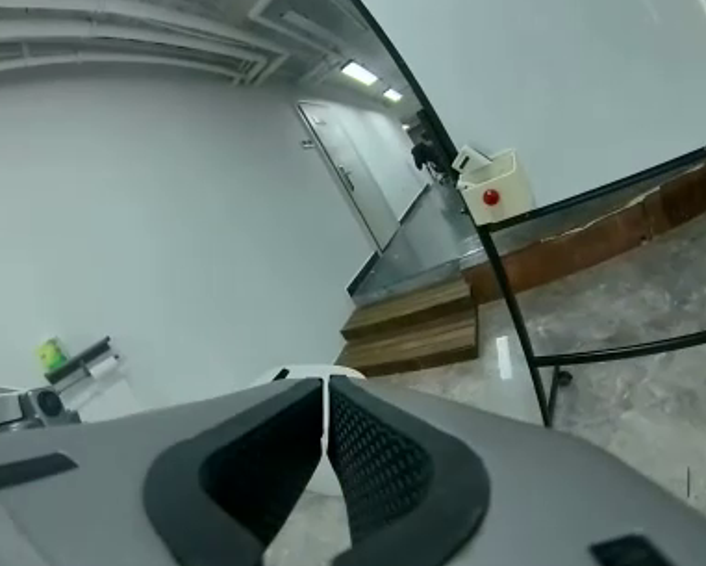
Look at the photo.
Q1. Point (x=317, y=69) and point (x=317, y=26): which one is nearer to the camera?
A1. point (x=317, y=26)

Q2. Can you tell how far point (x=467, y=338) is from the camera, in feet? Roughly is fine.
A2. 5 feet

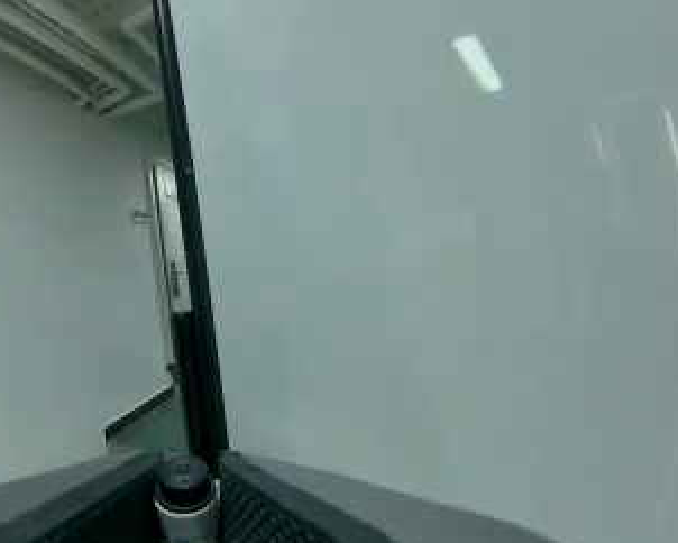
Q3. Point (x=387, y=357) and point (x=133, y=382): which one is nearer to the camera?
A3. point (x=387, y=357)

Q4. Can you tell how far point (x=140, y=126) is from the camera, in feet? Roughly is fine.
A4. 8 feet

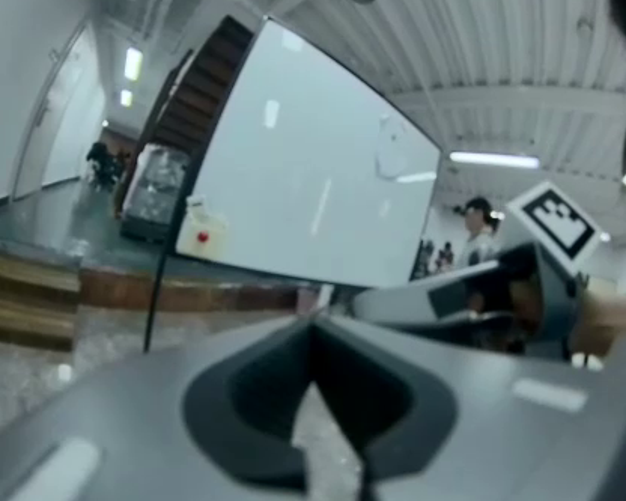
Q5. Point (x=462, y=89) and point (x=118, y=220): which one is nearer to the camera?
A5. point (x=462, y=89)

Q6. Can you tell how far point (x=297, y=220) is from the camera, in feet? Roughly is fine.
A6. 3 feet

